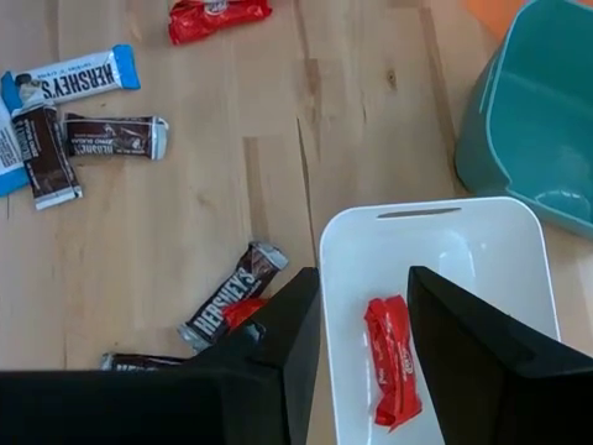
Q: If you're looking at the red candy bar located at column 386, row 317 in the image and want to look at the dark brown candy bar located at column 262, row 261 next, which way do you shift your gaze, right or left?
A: left
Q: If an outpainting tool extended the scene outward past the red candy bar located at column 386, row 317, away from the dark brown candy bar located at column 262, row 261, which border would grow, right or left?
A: right
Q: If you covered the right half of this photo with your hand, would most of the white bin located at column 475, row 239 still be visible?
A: no
